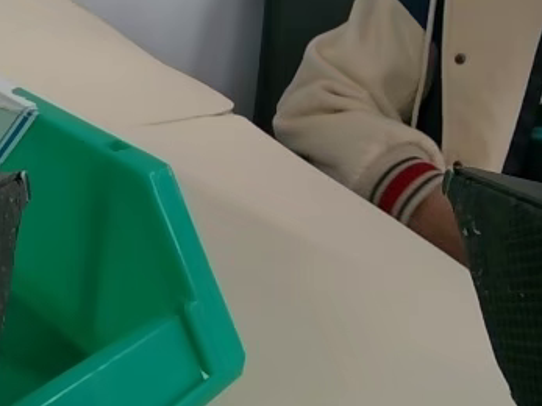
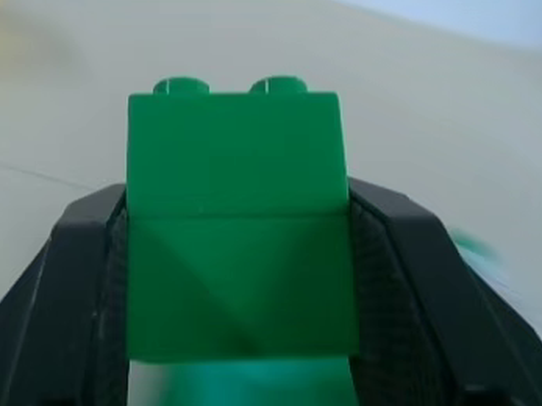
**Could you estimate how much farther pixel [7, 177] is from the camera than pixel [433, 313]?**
24.5 cm farther.

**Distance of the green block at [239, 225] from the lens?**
Maybe 8.8 cm.

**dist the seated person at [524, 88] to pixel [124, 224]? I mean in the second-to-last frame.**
It comes to 47.8 cm.

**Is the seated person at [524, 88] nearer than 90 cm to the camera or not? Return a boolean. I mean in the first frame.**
True

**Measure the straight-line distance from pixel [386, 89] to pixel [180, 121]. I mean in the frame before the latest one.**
That's roughly 21.2 cm.

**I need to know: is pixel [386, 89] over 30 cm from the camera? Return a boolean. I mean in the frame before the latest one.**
True

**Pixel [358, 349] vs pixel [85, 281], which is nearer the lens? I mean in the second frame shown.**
Pixel [85, 281] is closest.

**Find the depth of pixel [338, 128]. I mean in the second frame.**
It's roughly 9.3 cm from the lens.

